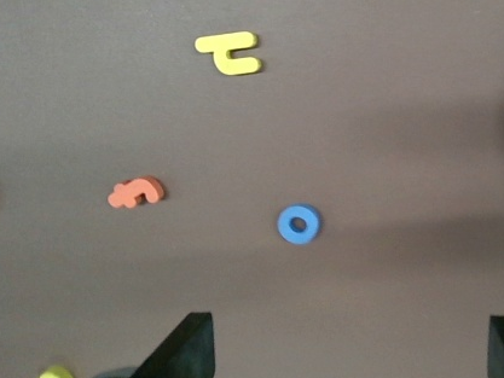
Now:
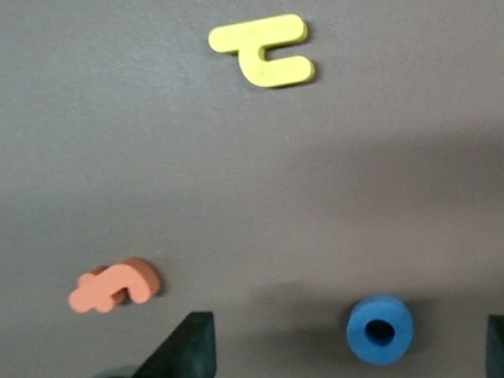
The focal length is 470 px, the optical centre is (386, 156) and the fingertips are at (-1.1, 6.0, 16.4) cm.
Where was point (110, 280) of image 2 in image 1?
[133, 188]
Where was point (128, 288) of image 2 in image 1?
[145, 193]
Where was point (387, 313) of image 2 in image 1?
[303, 213]
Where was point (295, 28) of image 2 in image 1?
[249, 40]
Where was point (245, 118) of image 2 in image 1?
[218, 93]
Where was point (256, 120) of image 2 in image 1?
[225, 94]
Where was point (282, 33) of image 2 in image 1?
[240, 42]
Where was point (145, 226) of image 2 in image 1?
[155, 156]
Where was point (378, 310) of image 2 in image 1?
[298, 211]
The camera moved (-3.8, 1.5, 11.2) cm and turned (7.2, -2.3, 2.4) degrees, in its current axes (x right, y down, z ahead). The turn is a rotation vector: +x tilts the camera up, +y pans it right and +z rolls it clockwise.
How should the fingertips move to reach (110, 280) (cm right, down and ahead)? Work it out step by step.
In image 1: (133, 188)
Lens distortion: small
Without the rotation = (133, 188) rotated by (-7.2, 2.3, -2.4) degrees = (155, 257)
Shift in x = 155 − 110 = 45 px
Pixels from centre = 155 − 386 = -231 px
Depth = (focal length × move right − pixels from centre × move ahead) ÷ shift = (470 × (-3.8) − (-231) × 11.2) ÷ 45 = (-1786 − (-2587.2)) ÷ 45 = 801.2 ÷ 45 = 17.8 cm
Right of the camera ≈ -10.6 cm
Down from the camera ≈ 4.8 cm
From the fingertips = (right, down, depth) − fingertips = (-10.6, 4.8, 17.8) − (-1.1, 6.0, 16.4) = (-9.5, -1.2, 1.4) cm
Between the fingers? no
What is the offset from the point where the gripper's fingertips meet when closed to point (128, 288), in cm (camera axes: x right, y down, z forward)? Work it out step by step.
In image 1: (145, 193)
Lens distortion: small
Without the rotation = (145, 193) rotated by (-7.2, 2.3, -2.4) degrees = (167, 262)
Shift in x = 167 − 128 = 39 px
Pixels from centre = 167 − 386 = -219 px
Depth = (focal length × move right − pixels from centre × move ahead) ÷ shift = (470 × (-3.8) − (-219) × 11.2) ÷ 39 = (-1786 − (-2452.8)) ÷ 39 = 666.8 ÷ 39 = 17.1 cm
Right of the camera = (x − centre x) × depth ÷ focal length = (128 − 386) × 17.1 ÷ 470 = -9.4 cm
Down from the camera = (y − centre y) × depth ÷ focal length = (288 − 156) × 17.1 ÷ 470 = 4.8 cm
From the fingertips = (right, down, depth) − fingertips = (-9.4, 4.8, 17.1) − (-1.1, 6.0, 16.4) = (-8.3, -1.2, 0.7) cm
Between the fingers? no
